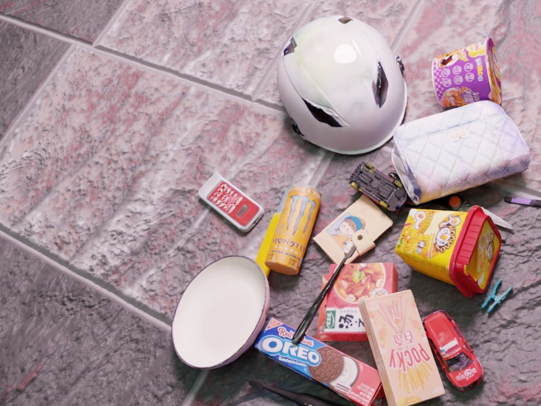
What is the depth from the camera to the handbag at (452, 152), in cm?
97.1
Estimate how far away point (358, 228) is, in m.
1.00
